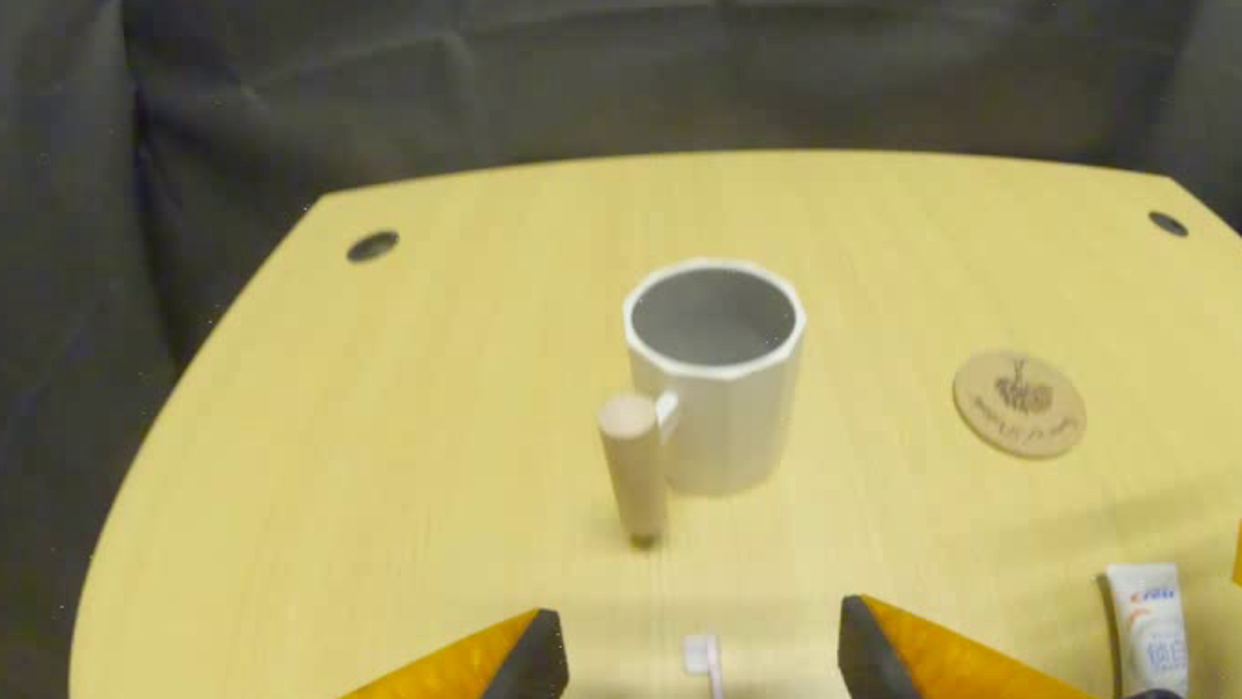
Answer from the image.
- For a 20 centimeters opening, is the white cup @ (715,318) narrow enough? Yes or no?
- yes
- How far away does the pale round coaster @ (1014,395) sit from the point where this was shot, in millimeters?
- roughly 329 millimeters
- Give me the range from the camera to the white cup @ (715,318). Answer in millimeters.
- roughly 303 millimeters
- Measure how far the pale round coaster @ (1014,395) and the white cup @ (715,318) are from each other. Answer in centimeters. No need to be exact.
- roughly 21 centimeters
